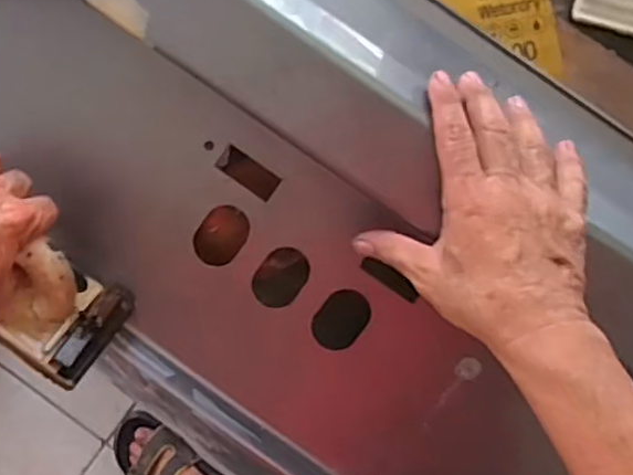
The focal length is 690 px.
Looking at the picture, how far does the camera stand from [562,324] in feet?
1.34

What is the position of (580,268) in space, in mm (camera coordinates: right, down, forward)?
(152, 16, 438)

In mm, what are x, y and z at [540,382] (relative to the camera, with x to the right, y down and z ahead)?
(116, 75, 400)

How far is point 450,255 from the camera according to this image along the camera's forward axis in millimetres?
442

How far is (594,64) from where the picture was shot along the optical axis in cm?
61.6

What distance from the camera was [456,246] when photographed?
1.439 feet

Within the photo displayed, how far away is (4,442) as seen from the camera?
3.833ft

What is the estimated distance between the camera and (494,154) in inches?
17.81

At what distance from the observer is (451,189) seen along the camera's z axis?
17.49 inches

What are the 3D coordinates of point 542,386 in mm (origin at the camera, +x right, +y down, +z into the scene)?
(117, 76, 399)

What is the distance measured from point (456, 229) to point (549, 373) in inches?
3.74

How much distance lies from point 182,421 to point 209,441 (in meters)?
0.03

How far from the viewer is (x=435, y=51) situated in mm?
546

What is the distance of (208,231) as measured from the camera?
553 millimetres

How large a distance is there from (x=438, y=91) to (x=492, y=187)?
0.248 feet
